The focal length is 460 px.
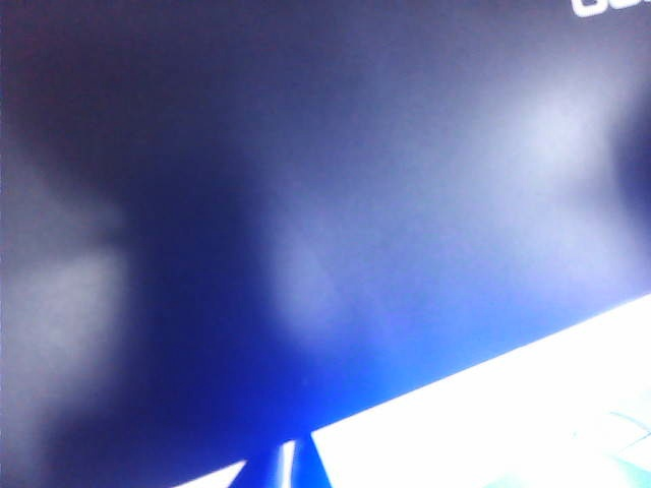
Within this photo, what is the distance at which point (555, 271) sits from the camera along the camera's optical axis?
0.112 metres

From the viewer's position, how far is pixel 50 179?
0.085 m

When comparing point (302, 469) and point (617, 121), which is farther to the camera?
point (617, 121)

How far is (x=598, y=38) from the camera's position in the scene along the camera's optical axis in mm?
107

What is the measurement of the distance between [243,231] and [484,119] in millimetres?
59

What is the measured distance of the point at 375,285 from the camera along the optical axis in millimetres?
101

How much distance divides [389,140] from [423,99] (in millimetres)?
12

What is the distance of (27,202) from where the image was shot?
84 millimetres

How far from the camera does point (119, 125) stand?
0.086 meters

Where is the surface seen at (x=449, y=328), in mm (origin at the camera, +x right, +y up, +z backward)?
(26, -19, -106)

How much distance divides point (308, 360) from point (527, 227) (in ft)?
0.195

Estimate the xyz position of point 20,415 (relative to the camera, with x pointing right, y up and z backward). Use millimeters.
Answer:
(-60, -32, -88)

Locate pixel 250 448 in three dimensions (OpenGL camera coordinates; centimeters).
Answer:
(-1.8, -4.3, -9.8)

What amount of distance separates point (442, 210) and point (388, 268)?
1.8 centimetres

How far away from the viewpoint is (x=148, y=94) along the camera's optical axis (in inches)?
3.42

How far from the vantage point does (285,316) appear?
9.7 centimetres

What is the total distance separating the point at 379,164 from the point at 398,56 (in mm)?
23

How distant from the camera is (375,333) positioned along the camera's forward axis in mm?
102

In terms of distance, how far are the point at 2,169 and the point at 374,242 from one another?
0.235 ft

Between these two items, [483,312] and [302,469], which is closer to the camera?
[302,469]
